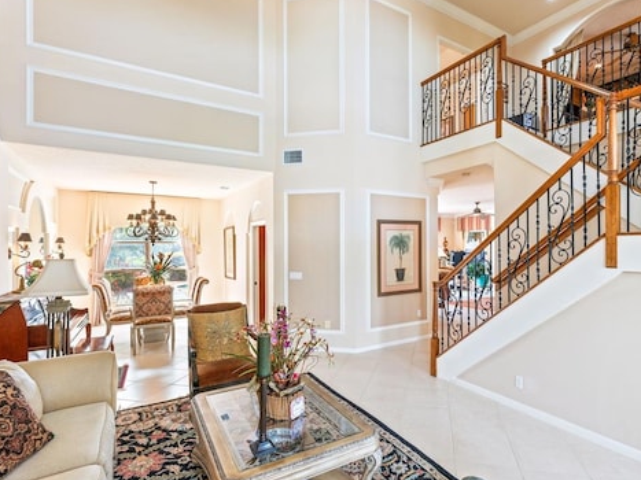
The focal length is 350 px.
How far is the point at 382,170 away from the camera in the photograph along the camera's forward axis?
17.8 ft

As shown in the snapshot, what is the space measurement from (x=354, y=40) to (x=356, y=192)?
89.0 inches

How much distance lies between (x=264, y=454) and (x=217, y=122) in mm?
4474

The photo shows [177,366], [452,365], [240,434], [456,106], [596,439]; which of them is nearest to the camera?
[240,434]

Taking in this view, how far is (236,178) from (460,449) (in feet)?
16.7

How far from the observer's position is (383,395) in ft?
11.6

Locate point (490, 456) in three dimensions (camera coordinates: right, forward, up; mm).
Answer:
(1235, 2371, -1564)

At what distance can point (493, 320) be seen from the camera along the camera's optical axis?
10.6ft

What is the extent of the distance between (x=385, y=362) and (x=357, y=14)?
5028 mm

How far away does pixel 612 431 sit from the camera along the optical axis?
7.66 ft

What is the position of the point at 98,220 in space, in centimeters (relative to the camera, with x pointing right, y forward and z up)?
(-457, 798, 39)

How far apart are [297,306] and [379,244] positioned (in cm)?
157

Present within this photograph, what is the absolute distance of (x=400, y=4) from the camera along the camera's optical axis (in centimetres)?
565

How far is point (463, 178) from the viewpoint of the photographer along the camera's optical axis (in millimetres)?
6462

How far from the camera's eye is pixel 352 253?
5.20 m

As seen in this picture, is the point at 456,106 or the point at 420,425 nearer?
the point at 420,425

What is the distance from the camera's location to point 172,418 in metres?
3.23

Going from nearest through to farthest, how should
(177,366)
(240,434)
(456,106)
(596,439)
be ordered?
(240,434) < (596,439) < (177,366) < (456,106)

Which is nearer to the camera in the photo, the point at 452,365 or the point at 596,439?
the point at 596,439

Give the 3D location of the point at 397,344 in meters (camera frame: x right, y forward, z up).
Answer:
(1.22, 5.32, -1.64)

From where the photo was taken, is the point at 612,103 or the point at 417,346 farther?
the point at 417,346

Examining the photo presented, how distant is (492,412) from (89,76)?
18.6ft

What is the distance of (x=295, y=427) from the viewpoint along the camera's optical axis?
202cm
